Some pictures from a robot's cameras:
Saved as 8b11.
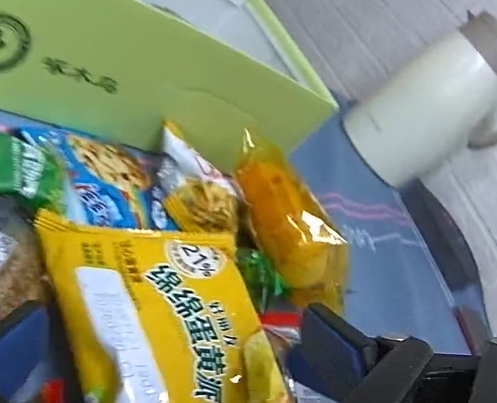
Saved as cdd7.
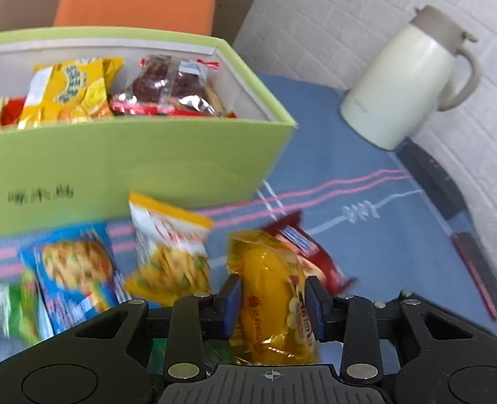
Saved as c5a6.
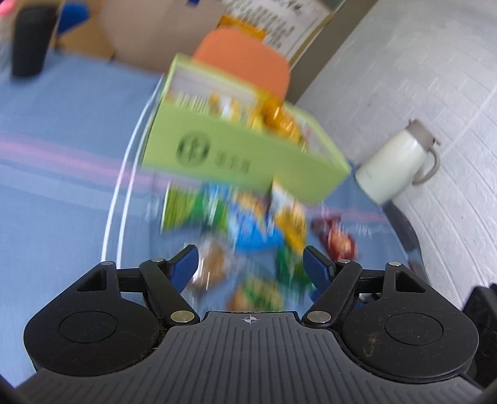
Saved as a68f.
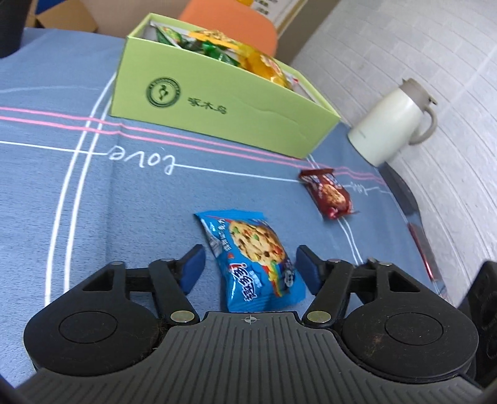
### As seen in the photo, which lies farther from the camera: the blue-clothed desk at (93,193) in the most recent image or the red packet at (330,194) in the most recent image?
the red packet

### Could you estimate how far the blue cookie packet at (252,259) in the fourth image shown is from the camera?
14.8 centimeters

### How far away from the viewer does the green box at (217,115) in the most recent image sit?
24.7 centimeters

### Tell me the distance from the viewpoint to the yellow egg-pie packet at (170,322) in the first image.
17.0 centimeters

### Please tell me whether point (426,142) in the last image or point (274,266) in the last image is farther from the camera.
point (426,142) in the last image

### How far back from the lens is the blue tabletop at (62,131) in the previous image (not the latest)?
19.9 centimeters

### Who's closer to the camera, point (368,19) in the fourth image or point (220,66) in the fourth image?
point (220,66) in the fourth image

